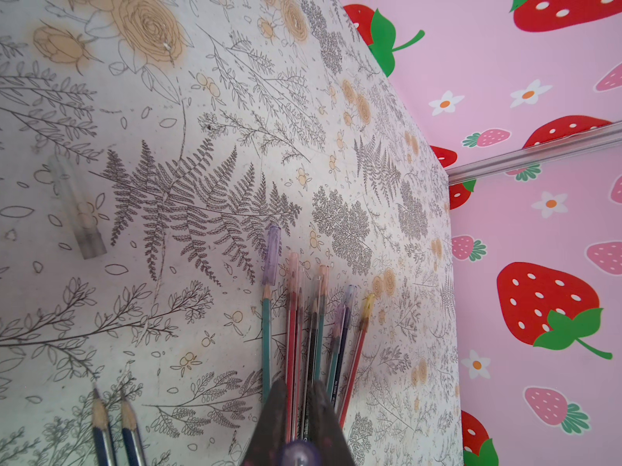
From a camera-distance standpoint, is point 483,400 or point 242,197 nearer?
point 242,197

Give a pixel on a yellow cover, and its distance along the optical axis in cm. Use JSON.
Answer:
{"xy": [367, 304], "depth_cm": 32.2}

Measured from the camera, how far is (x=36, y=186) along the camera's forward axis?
0.381ft

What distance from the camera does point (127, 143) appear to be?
0.483 feet

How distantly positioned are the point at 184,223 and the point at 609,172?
32.68 inches

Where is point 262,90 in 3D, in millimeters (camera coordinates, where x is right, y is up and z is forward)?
(-44, 119, 236)

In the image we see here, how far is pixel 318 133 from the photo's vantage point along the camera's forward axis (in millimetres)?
294

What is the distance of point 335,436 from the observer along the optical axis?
6.5cm

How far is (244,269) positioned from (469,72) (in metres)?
0.54

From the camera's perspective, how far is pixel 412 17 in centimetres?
41.3

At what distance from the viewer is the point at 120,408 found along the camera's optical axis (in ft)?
0.42

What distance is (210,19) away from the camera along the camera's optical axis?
20.3cm

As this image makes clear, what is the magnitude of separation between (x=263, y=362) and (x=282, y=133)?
18.8 centimetres

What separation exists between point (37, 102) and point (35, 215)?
0.05m

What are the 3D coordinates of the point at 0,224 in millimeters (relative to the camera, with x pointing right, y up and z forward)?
(-133, 4, 106)

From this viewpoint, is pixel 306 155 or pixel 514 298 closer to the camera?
pixel 306 155

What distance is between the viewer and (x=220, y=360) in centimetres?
17.1

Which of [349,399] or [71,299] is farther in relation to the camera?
[349,399]
